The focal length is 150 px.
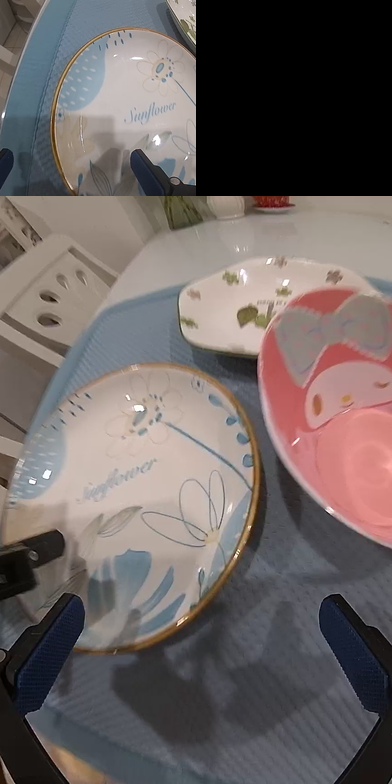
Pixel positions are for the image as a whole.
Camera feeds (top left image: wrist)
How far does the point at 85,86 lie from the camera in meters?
0.117

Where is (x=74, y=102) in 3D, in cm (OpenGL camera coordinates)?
(-1.8, -0.4, -11.2)

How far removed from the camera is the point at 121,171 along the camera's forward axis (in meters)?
0.107

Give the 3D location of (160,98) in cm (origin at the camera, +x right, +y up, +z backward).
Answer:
(6.1, 0.1, -13.3)

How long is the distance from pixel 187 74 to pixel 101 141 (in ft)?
0.385

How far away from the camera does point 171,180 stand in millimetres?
64

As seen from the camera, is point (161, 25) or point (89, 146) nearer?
point (89, 146)

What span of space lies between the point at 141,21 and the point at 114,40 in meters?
0.082

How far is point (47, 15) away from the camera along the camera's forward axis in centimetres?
15.1

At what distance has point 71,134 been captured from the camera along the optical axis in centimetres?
10.6

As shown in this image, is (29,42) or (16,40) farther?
(16,40)

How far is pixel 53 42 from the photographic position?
0.459ft

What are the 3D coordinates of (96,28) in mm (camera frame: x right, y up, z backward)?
(1, 80, -154)

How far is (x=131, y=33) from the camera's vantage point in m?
0.128

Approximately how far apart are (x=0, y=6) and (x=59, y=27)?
32.76 inches

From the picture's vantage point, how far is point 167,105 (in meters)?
0.133

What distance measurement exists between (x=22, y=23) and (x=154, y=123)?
1.124 meters

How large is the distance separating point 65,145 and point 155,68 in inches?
4.38

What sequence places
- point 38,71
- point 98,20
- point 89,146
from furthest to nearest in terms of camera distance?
point 98,20
point 38,71
point 89,146

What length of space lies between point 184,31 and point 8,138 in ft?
0.724

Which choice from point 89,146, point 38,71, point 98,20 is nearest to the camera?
point 89,146

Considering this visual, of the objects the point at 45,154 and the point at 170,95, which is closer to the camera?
the point at 45,154

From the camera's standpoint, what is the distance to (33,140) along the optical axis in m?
0.111
